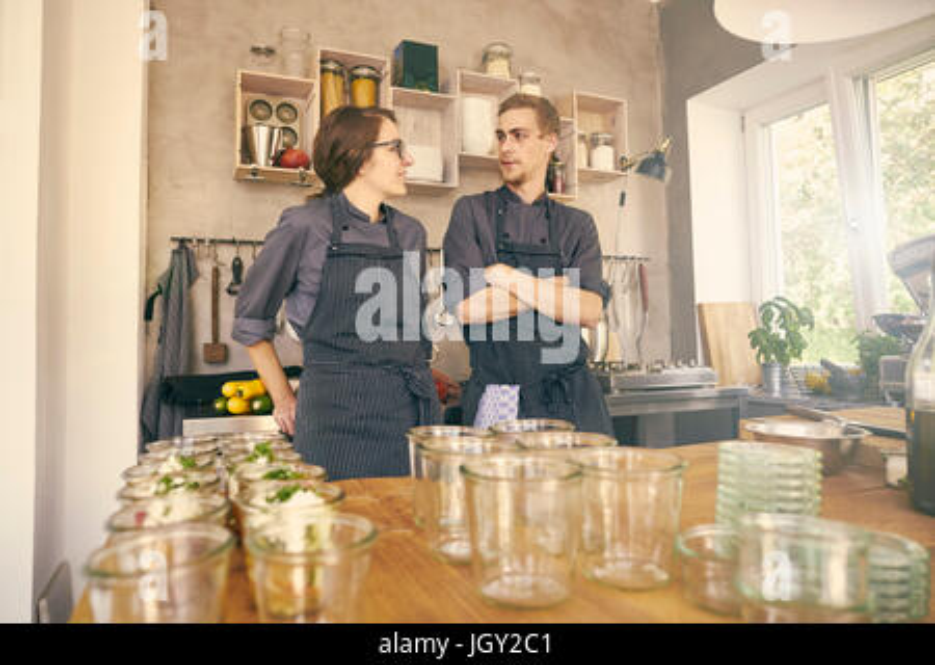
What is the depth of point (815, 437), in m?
1.095
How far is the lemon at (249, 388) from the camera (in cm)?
266.0
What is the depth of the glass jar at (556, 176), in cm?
360.9
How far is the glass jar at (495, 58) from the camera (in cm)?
354.5
